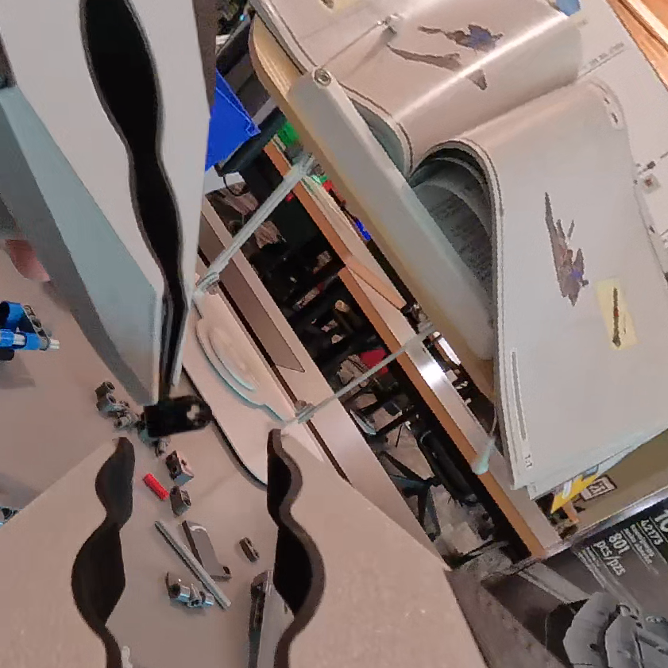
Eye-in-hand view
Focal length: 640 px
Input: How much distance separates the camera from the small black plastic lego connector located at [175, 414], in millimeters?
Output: 146 mm
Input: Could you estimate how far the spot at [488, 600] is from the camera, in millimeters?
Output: 88 mm
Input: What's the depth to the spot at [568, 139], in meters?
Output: 0.498 m
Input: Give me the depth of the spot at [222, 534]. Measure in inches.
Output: 13.5 in
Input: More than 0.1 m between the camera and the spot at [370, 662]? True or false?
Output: false
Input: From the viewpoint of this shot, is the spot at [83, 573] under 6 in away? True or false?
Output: true
